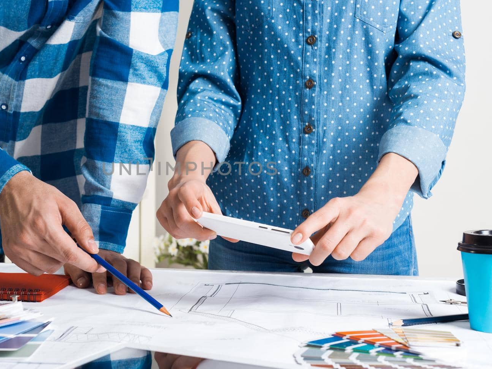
What's the z-distance of the spot at (x=121, y=144) from the camera?
A: 50 cm
B: 78 cm
C: 122 cm
Answer: C
Which is nearest the camera out of the spot at (x=137, y=69) and the red spiral notebook?
A: the red spiral notebook
B: the spot at (x=137, y=69)
Answer: A
What is the Euclidean distance between the red spiral notebook located at (x=3, y=286) and the spot at (x=197, y=103)?
A: 19 cm
B: 39 cm
C: 27 cm
Answer: B
If I drew a straight line from the spot at (x=381, y=256) to the blue pencil located at (x=129, y=283), how long would it be?
A: 21 cm
B: 78 cm
C: 150 cm
D: 41 cm
Answer: D
Compare the depth of the blue pencil located at (x=129, y=283) and the spot at (x=381, y=256); which is closer to the camera?
A: the spot at (x=381, y=256)
B: the blue pencil located at (x=129, y=283)
Answer: B
